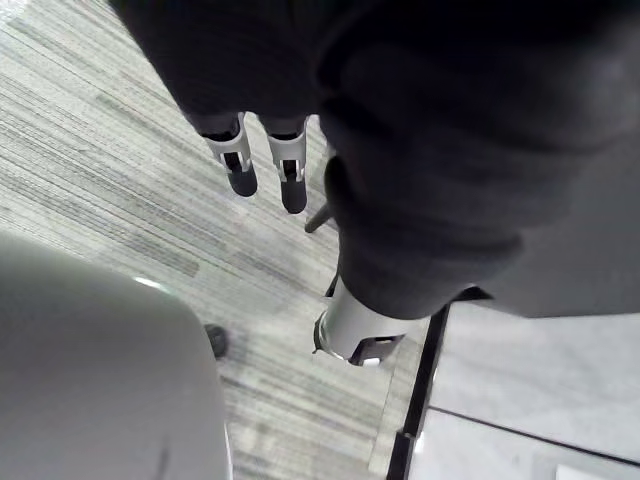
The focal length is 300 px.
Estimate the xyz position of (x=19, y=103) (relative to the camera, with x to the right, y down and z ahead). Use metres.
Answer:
(-0.547, -0.260, 0.525)

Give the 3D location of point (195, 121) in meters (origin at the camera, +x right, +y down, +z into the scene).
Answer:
(-0.043, -0.042, 0.097)

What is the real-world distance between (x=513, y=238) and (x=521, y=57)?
0.032m

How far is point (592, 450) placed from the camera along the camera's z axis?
45.1 cm

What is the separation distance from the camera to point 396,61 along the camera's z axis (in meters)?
0.043

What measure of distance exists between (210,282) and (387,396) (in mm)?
482

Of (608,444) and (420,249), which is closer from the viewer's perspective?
(420,249)

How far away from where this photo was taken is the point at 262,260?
2.144 ft

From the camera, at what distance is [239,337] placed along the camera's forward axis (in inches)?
23.72

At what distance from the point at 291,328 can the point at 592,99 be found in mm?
648

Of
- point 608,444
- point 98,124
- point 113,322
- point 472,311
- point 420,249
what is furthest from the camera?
point 472,311

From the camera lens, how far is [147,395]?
88 millimetres

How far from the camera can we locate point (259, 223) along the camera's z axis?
667mm

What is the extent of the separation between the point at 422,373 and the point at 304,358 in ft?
1.047

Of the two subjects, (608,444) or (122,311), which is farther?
(608,444)

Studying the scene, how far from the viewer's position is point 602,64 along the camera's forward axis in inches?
1.71

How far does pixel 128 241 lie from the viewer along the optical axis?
55.6 cm

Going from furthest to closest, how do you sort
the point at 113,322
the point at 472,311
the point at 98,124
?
the point at 472,311, the point at 98,124, the point at 113,322

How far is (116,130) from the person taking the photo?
58.4cm

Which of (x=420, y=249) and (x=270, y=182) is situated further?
(x=270, y=182)

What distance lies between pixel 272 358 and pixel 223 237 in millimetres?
270

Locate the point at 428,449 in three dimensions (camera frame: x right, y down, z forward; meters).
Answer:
(0.221, 0.441, 0.675)

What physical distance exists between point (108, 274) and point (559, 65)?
0.127 metres
